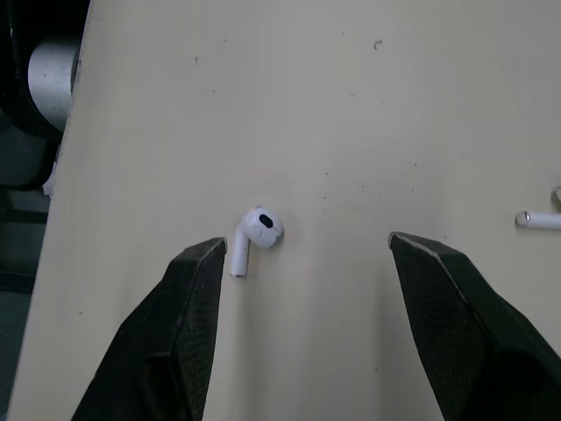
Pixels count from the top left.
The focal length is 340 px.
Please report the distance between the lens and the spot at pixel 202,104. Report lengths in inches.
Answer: 5.7 in.
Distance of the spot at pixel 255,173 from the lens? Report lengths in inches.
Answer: 5.5 in.
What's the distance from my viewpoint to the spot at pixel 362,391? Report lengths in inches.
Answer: 5.1 in.
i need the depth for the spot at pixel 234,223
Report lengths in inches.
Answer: 5.5 in.
